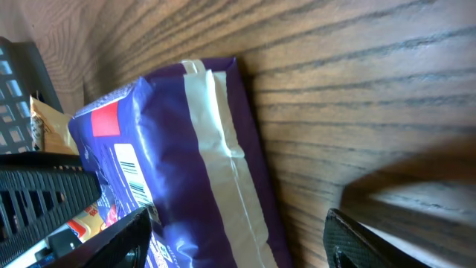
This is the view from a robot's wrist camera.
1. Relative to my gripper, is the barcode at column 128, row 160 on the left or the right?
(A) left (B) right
(A)
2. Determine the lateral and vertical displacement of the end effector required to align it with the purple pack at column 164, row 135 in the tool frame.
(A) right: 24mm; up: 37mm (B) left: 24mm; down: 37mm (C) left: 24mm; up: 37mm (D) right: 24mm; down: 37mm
(C)
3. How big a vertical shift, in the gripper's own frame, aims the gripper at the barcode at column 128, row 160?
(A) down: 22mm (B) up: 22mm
(B)
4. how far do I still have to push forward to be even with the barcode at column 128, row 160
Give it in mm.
10mm
